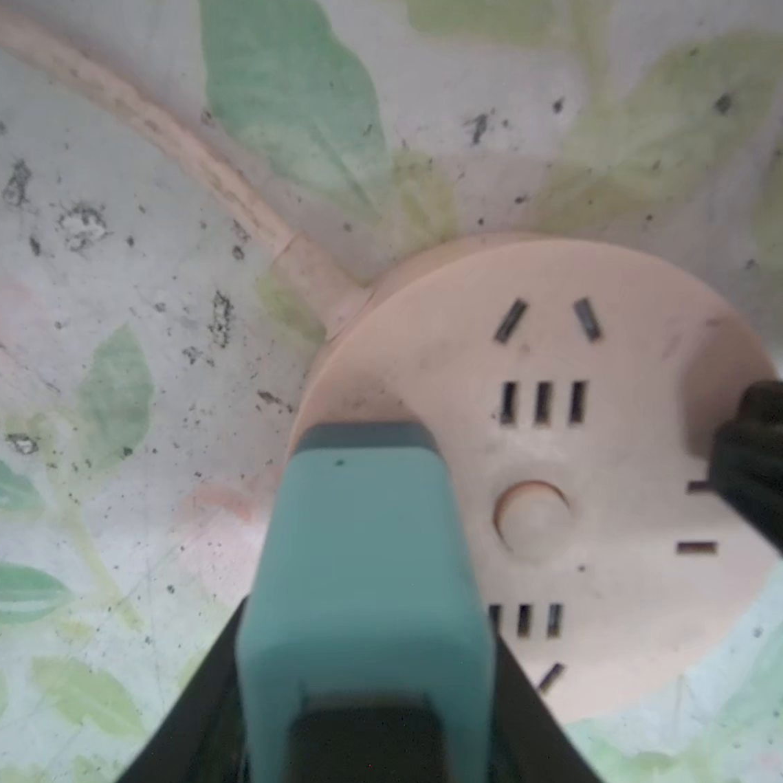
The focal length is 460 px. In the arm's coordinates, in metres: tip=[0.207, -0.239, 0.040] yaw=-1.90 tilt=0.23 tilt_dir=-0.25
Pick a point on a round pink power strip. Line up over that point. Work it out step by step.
Round pink power strip: at (608, 361)
Where the gripper would land: (358, 530)
Gap right in the image ≈ 0.046 m
Gap up in the image ≈ 0.052 m
Image right, in the arm's axes = (cos(yaw), sin(yaw)) = (cos(-1.90), sin(-1.90)) = (-0.323, -0.946)
Image up, in the arm's axes = (-sin(yaw), cos(yaw)) = (0.946, -0.323)
Move = gap right × image right + gap up × image up = 0.046 × (-0.323, -0.946) + 0.052 × (0.946, -0.323) = (0.034, -0.060) m
Goal = tip + move = (0.207, -0.239) + (0.034, -0.060) = (0.241, -0.299) m
Distance to move = √(0.034² + (-0.060)²) = 0.069 m
Lined up before moving (within 0.02 m)? 0.069 ≥ 0.02, so no
